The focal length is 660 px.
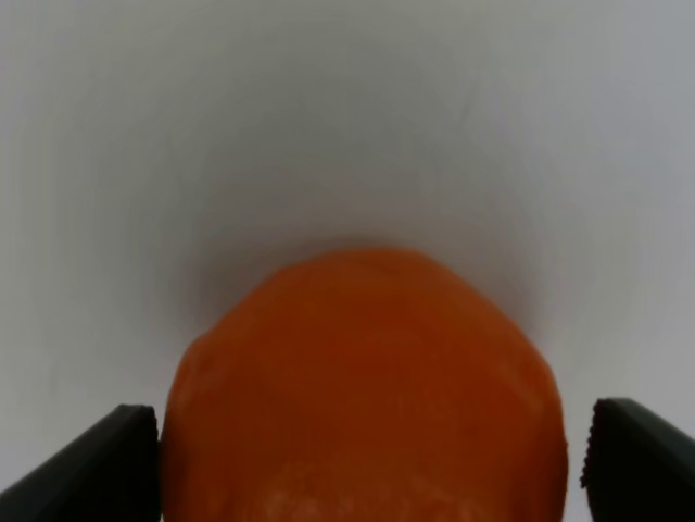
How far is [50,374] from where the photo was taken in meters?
0.144

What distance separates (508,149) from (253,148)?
0.156 feet

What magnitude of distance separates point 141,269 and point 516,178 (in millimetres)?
77

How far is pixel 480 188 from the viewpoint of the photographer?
125 millimetres

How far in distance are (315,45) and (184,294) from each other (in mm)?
57

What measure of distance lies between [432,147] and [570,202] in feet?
0.092

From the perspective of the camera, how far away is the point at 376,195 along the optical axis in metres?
0.127

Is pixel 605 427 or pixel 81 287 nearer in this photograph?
pixel 605 427

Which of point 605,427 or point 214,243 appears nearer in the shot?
point 605,427

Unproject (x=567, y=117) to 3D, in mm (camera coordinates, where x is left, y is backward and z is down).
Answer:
(-40, -120, -25)

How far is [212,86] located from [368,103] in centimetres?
2.9

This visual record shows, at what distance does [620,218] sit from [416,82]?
0.152 ft

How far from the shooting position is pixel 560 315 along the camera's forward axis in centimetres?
13.3

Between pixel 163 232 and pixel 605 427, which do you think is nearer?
pixel 605 427

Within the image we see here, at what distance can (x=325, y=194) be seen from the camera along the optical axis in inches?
5.02

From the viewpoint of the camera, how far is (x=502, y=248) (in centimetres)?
12.9

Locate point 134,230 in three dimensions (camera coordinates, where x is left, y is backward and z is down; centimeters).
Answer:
(4.2, -13.3, -0.5)

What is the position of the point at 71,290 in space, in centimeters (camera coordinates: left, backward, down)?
(5.7, -13.8, 0.7)

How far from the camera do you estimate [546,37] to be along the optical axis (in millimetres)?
115

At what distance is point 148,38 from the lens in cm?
12.0

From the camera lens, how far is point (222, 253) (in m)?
0.134
